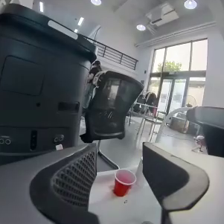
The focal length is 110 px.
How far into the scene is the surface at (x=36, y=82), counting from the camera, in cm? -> approximately 37.9 cm
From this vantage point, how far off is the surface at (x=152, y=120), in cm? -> approximately 275.1 cm
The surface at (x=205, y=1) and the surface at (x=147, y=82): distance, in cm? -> approximately 497.9 cm
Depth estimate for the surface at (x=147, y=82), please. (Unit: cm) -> approximately 610.8 cm
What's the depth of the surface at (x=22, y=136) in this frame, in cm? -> approximately 39.0 cm
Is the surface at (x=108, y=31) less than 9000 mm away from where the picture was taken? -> yes
